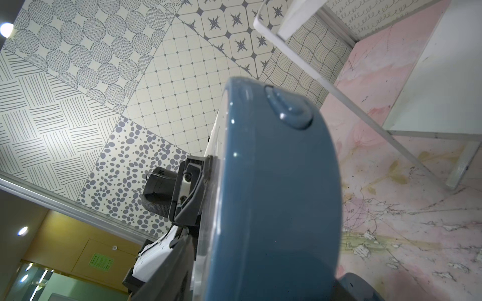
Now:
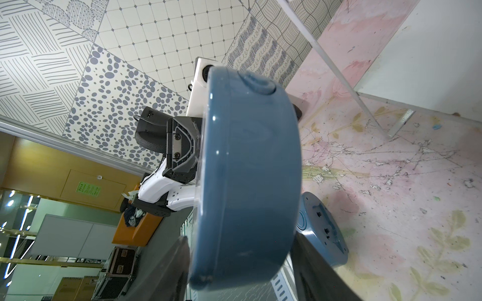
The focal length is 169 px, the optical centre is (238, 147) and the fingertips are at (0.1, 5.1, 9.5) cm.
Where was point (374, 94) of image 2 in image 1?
[412, 130]
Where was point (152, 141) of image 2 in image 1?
[158, 203]
